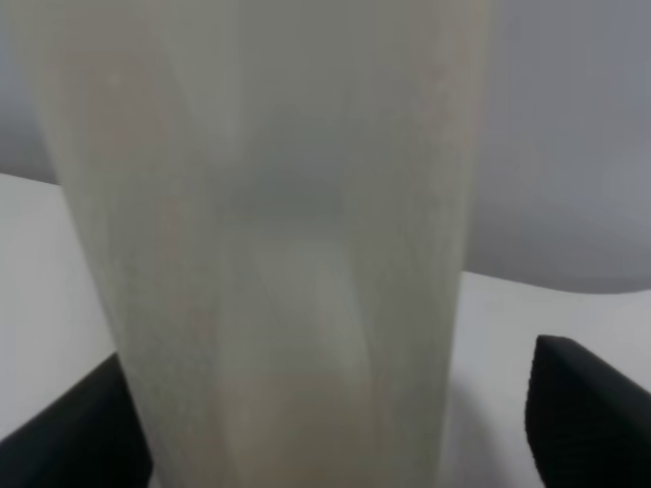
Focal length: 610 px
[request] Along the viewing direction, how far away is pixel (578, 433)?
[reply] About 10.8 centimetres.
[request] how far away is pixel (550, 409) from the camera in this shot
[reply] About 11.1 centimetres.
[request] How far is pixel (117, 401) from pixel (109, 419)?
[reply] About 0.5 centimetres.
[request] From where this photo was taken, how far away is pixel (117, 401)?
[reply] About 11.6 centimetres.
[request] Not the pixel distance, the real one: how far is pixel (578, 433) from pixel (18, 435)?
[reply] About 9.0 centimetres.
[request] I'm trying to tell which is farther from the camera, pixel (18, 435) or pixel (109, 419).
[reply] Pixel (109, 419).
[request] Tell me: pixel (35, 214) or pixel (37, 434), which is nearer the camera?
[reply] Pixel (37, 434).
